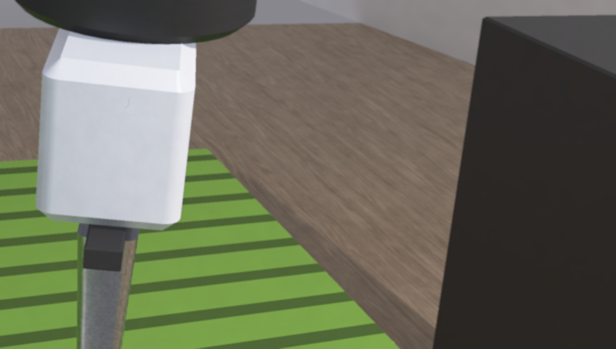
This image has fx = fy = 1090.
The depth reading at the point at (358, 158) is 11.0 feet.
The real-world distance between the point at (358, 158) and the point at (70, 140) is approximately 10.2 feet.
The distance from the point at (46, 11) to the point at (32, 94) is 11.5 feet.
